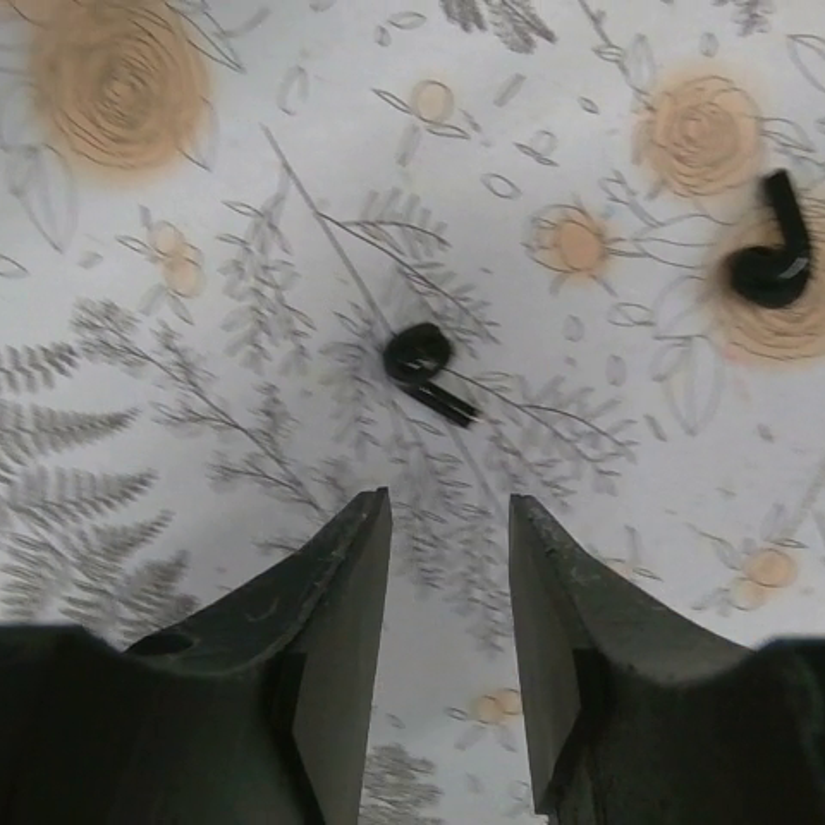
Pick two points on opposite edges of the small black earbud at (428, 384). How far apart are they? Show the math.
True span: about 2.4 cm
Edges: (407, 330), (440, 415)
Span in pixels = sqrt((440 - 407)^2 + (415 - 330)^2) = 91 px
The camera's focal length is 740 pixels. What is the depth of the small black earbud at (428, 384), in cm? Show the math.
Distance = focal length * true span / span in pixels = 740 * 2.4 / 91 = 19.5 cm
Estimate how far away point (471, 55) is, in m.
0.17
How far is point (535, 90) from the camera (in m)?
0.17
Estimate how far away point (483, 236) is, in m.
0.18
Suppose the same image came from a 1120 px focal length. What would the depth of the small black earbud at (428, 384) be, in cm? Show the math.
Distance = focal length * true span / span in pixels = 1120 * 2.4 / 91 = 29.5 cm
